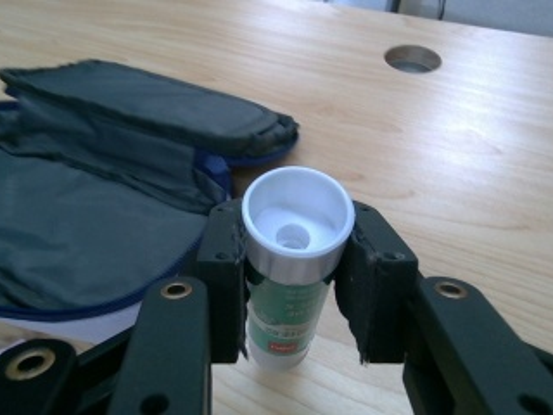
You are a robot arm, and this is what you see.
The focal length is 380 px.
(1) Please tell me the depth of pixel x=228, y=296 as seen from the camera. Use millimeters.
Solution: 75
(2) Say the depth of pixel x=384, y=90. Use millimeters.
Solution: 314
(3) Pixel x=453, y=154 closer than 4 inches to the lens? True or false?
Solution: False
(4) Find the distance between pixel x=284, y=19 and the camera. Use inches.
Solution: 15.7
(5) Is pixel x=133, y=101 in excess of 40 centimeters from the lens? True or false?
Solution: False
